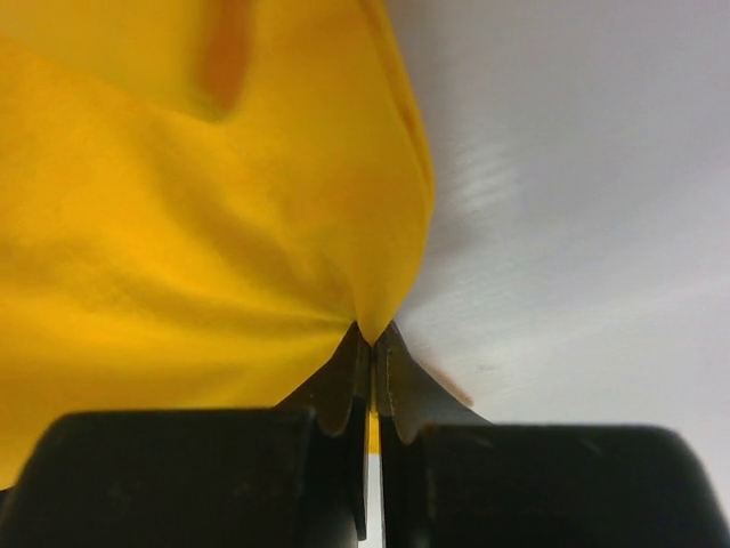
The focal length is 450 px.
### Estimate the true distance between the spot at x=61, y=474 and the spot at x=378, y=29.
9.4 centimetres

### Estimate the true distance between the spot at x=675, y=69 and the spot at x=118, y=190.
13.9 centimetres

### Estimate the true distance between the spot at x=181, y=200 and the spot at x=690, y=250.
14.4 centimetres

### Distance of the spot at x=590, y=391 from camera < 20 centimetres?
yes

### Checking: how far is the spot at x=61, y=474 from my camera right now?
3.1 centimetres

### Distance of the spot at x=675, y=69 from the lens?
9.7 centimetres

